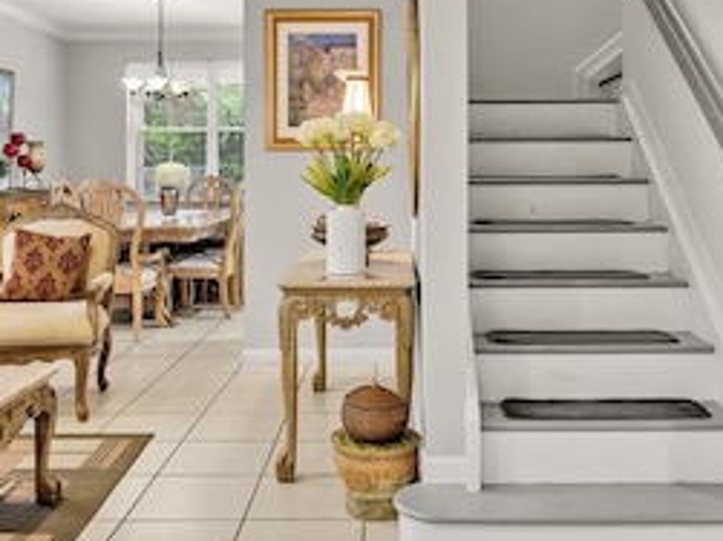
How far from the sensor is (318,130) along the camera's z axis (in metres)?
3.31

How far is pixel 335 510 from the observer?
3150 mm

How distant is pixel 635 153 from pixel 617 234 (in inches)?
22.2

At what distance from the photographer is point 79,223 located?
4723 millimetres

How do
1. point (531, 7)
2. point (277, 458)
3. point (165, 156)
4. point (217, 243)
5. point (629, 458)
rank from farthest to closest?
point (165, 156), point (217, 243), point (531, 7), point (277, 458), point (629, 458)

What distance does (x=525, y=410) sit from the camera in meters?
2.96

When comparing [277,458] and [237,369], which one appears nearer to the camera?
[277,458]

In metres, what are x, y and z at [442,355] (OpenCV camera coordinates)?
(0.25, 0.25, 2.86)

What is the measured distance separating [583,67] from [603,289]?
201 cm

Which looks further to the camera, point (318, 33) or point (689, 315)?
point (318, 33)

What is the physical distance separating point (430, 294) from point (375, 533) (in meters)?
0.75

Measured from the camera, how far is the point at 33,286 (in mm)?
4504

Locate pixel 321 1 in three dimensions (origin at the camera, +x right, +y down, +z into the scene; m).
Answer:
(-0.23, -1.60, 5.30)

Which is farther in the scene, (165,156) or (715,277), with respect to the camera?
(165,156)

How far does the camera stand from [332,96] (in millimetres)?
5386

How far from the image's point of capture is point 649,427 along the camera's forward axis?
2.79 m

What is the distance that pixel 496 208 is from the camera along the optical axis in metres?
3.70

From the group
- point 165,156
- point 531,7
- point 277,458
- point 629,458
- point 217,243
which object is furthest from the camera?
point 165,156

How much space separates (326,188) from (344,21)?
2253 mm

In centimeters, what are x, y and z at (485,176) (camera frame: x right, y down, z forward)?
(53, -40, 385)

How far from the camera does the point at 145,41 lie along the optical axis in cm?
977

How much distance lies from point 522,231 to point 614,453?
3.15 feet

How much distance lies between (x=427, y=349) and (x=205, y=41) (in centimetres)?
756
